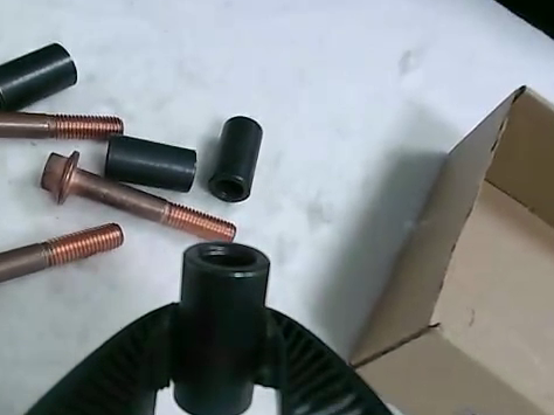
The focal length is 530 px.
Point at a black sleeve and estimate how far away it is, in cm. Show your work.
Pixel: (220, 324)
Endpoints: (170, 330), (272, 332)
Span in pixels = sqrt((272 - 170)**2 + (332 - 330)**2) = 102 px
True span ~ 2.4 cm
Distance = focal length * true span / span in pixels = 530 * 2.4 / 102 = 12.5 cm
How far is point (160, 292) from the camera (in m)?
0.191
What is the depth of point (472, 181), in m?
0.208
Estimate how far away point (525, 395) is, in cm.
15.7
